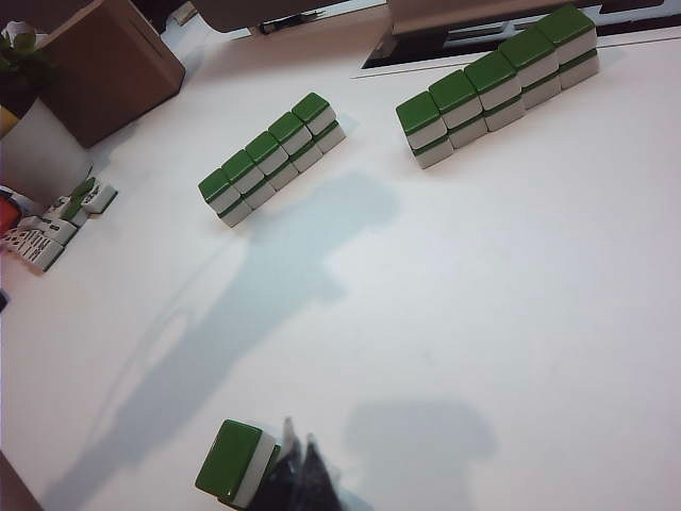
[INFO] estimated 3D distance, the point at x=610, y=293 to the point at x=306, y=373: 214 millimetres
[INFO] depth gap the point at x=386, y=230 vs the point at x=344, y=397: 77 millimetres
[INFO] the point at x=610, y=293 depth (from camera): 292 millimetres
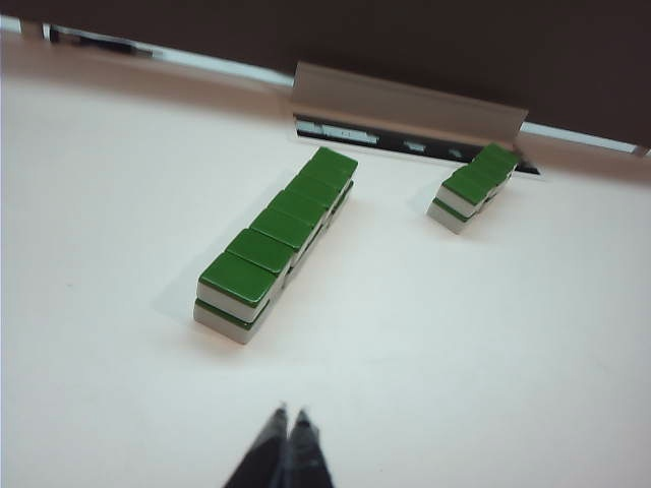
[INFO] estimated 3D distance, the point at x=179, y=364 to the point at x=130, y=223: 143 millimetres
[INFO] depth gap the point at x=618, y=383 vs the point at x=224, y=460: 141 millimetres
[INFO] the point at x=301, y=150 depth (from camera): 549 millimetres
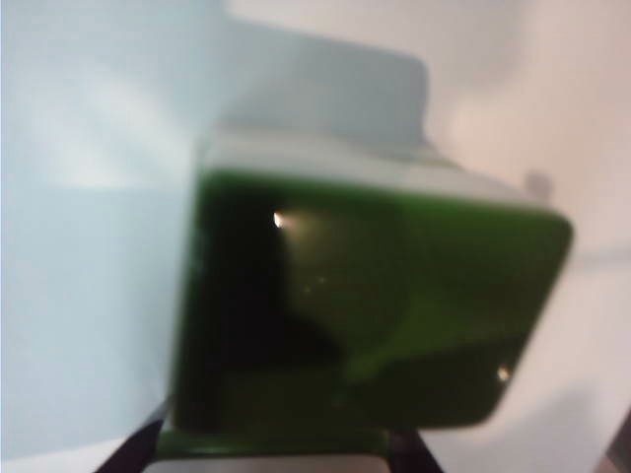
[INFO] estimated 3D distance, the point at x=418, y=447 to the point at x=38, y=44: 93 millimetres
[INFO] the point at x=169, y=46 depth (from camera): 73 millimetres
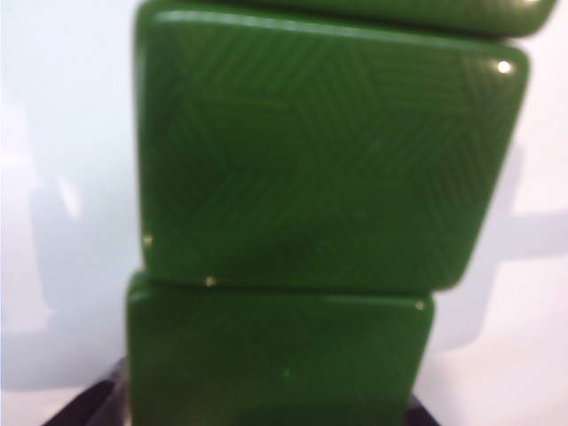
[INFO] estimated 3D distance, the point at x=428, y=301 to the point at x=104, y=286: 79 millimetres
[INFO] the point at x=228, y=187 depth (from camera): 47 millimetres
